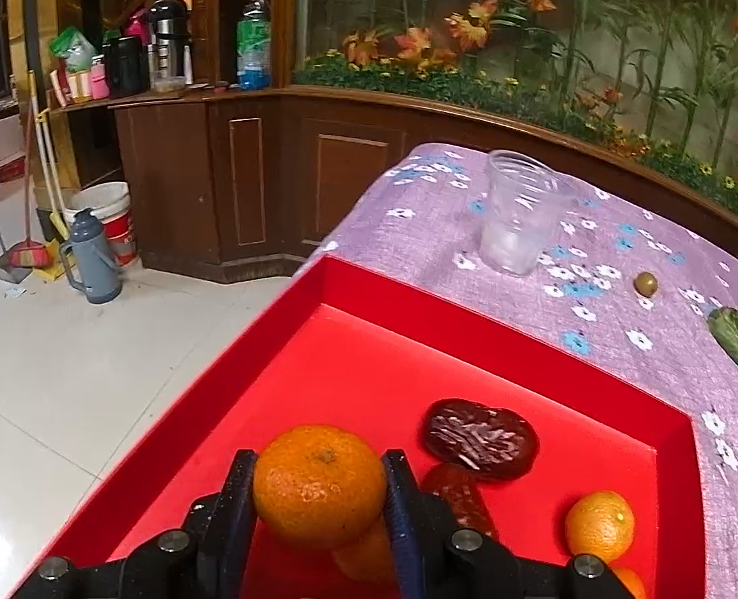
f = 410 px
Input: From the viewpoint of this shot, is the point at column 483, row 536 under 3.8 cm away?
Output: No.
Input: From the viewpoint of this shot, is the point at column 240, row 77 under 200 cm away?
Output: Yes.
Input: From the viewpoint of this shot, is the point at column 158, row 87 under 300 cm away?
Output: Yes.
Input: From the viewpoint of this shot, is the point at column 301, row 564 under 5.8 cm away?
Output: No.
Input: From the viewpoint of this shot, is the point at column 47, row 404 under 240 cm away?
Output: Yes.
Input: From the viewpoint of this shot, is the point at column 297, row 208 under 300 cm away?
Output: Yes.
